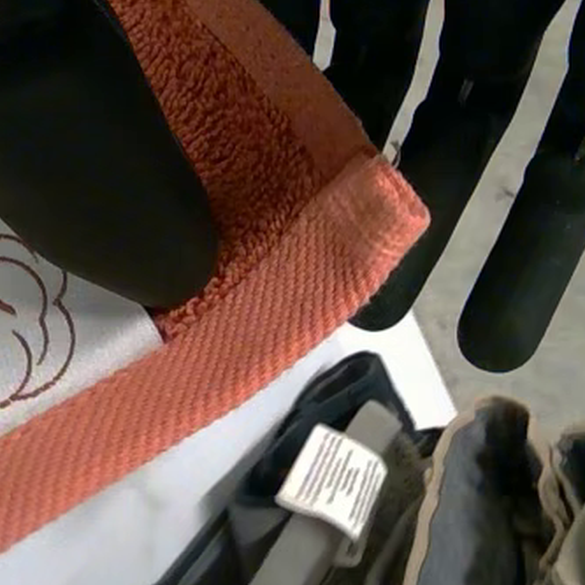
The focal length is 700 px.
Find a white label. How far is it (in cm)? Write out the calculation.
Location: (336, 478)
Endpoints: (296, 461), (374, 500)
Size in pixels = sqrt((374 - 296)^2 + (500 - 461)^2) = 87 px
Physical size: about 3.0 cm
Depth = focal length * physical size / size in pixels = 700 * 3.0 / 87 = 24.1 cm
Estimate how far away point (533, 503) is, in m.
0.241
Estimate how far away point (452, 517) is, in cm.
21.9
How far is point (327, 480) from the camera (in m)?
0.237
